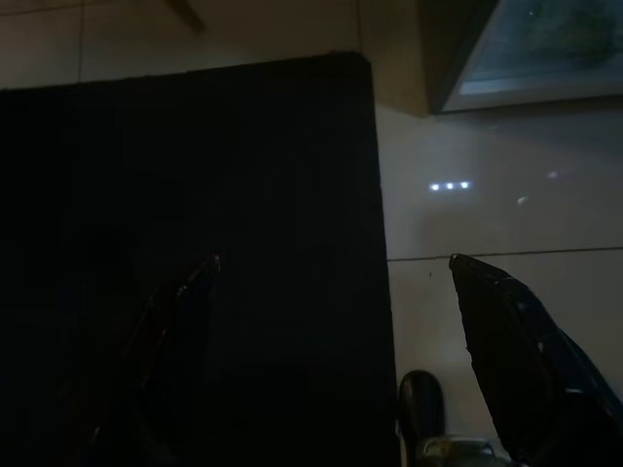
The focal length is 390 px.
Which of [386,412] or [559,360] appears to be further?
[386,412]

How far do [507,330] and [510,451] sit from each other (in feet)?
0.082

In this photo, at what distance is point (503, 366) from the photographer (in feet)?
0.264

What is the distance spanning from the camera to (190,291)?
8.9 cm

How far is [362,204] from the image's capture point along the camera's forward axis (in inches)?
25.62

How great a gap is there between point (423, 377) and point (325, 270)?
22.7cm

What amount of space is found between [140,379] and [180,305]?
1.9 centimetres

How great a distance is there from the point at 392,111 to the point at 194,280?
654 mm

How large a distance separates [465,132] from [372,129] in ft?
0.525

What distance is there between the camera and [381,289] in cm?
63.1

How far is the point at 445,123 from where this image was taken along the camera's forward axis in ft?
2.202

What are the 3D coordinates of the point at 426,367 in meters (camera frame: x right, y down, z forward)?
(0.182, 0.211, 0.615)

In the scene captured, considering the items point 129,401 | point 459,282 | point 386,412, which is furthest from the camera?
point 386,412

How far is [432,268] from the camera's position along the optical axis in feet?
2.086

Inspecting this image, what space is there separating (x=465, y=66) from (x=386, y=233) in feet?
0.890

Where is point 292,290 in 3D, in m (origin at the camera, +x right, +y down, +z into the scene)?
(-0.031, 0.092, 0.640)

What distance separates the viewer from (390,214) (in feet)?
2.150

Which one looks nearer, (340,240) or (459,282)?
(459,282)

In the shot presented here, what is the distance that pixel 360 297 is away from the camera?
2.069ft

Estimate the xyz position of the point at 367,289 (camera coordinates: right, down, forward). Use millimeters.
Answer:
(90, 89, 632)

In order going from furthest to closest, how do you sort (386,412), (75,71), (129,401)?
(75,71) → (386,412) → (129,401)

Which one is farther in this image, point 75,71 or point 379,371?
point 75,71

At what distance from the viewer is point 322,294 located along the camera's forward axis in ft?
2.084
